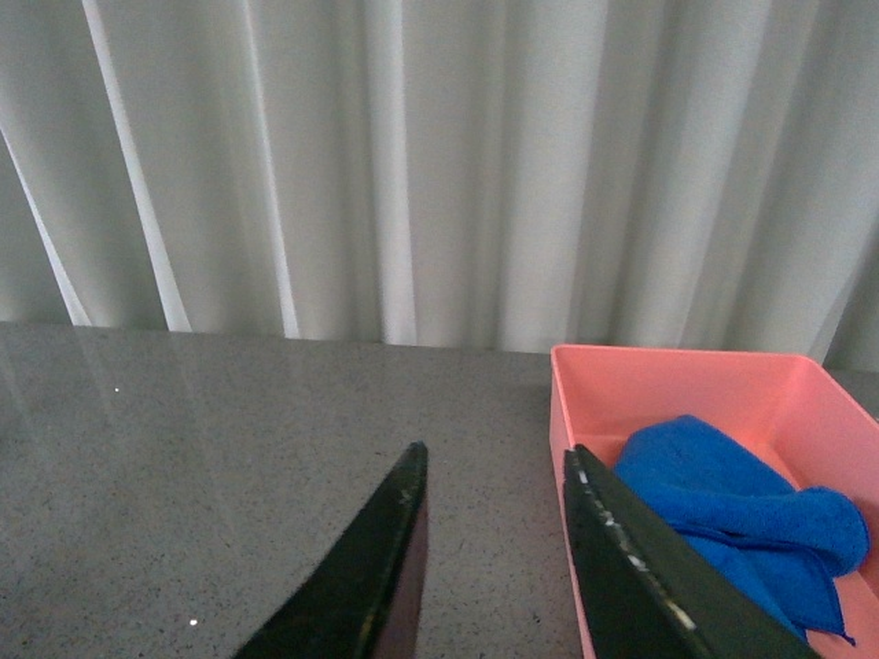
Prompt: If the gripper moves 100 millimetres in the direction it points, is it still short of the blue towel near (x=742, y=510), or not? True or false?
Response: true

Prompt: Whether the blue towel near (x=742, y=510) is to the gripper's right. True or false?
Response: true

